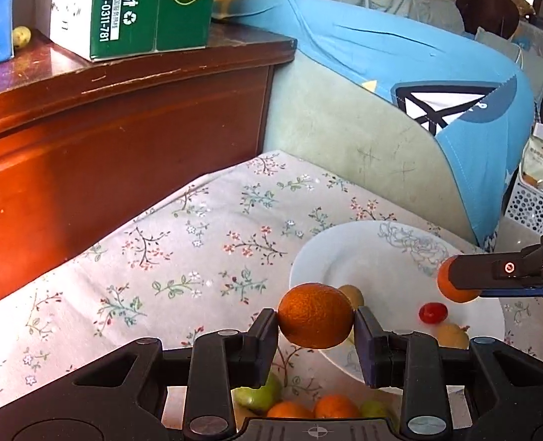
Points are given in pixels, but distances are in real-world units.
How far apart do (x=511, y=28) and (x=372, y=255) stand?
6.395 ft

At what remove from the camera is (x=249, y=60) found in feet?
1.259

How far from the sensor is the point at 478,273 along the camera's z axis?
16.5 centimetres

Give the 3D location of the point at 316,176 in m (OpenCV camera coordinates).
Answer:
(0.056, -0.056, 0.463)

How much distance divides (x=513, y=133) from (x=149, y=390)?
1.287 ft

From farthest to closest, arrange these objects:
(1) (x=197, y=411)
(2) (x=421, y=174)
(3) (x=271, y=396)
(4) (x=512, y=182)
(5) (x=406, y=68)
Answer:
(4) (x=512, y=182), (2) (x=421, y=174), (5) (x=406, y=68), (3) (x=271, y=396), (1) (x=197, y=411)

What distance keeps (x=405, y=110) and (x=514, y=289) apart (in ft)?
0.923

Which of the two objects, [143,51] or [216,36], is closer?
[143,51]

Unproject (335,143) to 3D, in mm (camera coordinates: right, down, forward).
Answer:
(80, -97, 459)

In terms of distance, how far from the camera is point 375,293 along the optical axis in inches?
12.68

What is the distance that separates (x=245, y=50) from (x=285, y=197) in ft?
0.565

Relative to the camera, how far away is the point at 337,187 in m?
0.446

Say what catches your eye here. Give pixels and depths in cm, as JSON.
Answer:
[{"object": "blue cover", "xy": [418, 82], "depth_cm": 36.0}, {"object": "white plate", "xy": [368, 251], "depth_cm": 36.2}, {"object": "orange mandarin", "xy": [316, 315], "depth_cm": 14.0}, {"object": "reddish wooden cabinet", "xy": [69, 142], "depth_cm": 27.6}]

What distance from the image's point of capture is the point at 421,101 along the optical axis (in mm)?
365

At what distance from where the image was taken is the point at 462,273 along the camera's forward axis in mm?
174

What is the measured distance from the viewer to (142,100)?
12.50 inches

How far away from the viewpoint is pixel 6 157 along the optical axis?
232mm

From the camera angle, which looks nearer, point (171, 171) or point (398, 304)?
point (398, 304)
